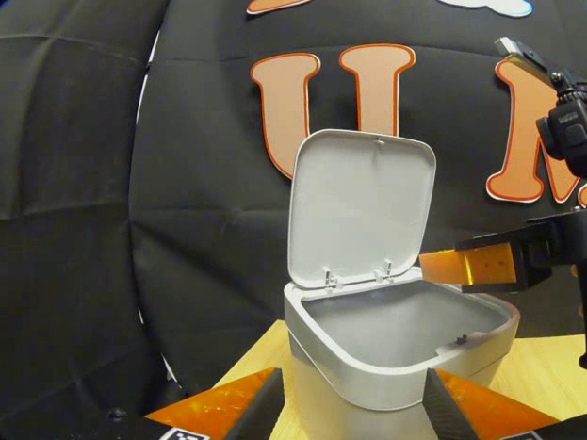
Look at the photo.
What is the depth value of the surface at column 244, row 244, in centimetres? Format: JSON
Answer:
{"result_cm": 67.4}
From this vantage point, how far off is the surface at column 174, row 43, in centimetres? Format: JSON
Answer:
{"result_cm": 57.5}
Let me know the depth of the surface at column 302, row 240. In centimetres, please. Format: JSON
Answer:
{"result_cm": 34.6}
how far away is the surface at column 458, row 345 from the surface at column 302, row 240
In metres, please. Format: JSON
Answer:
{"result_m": 0.209}
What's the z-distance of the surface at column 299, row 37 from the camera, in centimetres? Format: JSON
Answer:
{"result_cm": 52.5}
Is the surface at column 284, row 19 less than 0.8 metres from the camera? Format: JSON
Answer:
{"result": true}
